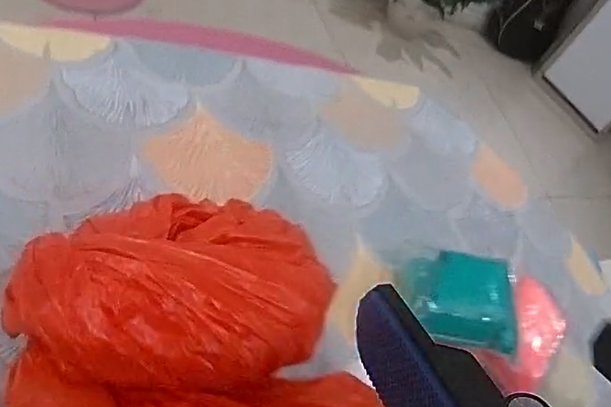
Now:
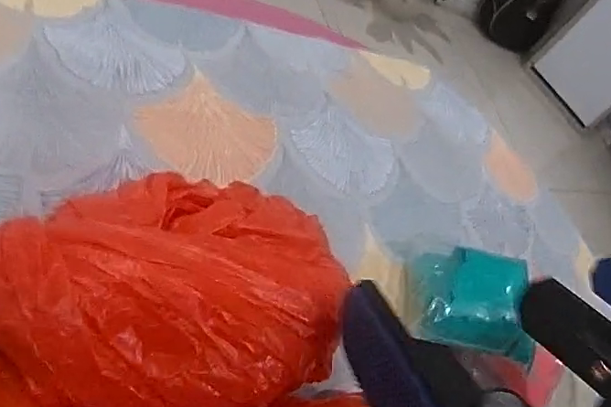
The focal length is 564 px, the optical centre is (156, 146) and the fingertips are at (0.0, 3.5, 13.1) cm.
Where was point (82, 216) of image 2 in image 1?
[99, 231]
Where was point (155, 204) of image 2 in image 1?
[161, 220]
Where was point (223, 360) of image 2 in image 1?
[215, 339]
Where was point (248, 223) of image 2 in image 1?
[239, 232]
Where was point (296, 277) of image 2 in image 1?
[278, 274]
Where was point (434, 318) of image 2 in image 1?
[419, 315]
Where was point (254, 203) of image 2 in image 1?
[246, 216]
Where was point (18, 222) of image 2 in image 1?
[47, 237]
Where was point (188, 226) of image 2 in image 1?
[189, 237]
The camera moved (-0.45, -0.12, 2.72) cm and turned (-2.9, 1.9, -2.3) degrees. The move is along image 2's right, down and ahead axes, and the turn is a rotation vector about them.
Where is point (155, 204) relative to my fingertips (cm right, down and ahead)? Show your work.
In image 1: (161, 220)
Lens distortion: small
With the camera's turn undone = (161, 220) rotated by (2.9, -1.9, 2.3) degrees = (140, 191)
Shift in x = 140 - 155 = -15 px
Pixels from centre = 140 - 156 = -16 px
Depth = (focal length * move right - pixels from centre * move ahead) / shift = (564 * (-0.45) - (-16) * 2.72) / (-15) = (-253.8 - (-43.52)) / (-15) = -210.28 / (-15) = 14.0 cm
Right of the camera = (x - centre x) * depth / focal length = (155 - 156) * 14.0 / 564 = 0.0 cm
Down from the camera = (y - centre y) * depth / focal length = (204 - 146) * 14.0 / 564 = 1.4 cm
Offset = (right, down, depth) - fingertips = (0.0, 1.4, 14.0) - (0.0, 3.5, 13.1) = (0.0, -2.1, 0.9) cm
Between the fingers? maybe
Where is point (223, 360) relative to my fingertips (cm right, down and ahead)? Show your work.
In image 1: (215, 339)
Lens distortion: large, but it has little effect on this depth
With the camera's turn undone = (215, 339) rotated by (2.9, -1.9, 2.3) degrees = (188, 309)
Shift in y = 309 - 360 = -51 px
Pixels from centre = 309 - 146 = 163 px
Depth = (focal length * move down - pixels from centre * move ahead) / shift = (564 * (-0.12) - 163 * 2.72) / (-51) = (-67.68 - 443.36) / (-51) = -511.04 / (-51) = 10.0 cm
Right of the camera ≈ 1.3 cm
Down from the camera ≈ 4.0 cm
Offset = (right, down, depth) - fingertips = (1.3, 4.0, 10.0) - (0.0, 3.5, 13.1) = (1.3, 0.5, -3.1) cm
Between the fingers? maybe
